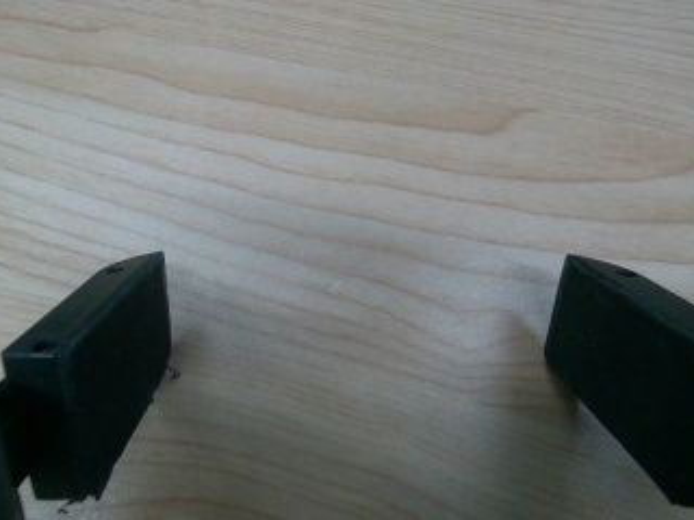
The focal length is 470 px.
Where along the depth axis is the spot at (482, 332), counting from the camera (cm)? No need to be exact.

11

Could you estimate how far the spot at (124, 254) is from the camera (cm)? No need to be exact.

12

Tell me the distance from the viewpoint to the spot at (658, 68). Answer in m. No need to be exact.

0.15

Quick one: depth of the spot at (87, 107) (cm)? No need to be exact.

13

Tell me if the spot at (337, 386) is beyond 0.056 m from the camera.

yes

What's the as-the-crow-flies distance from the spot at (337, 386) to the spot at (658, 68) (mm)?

135

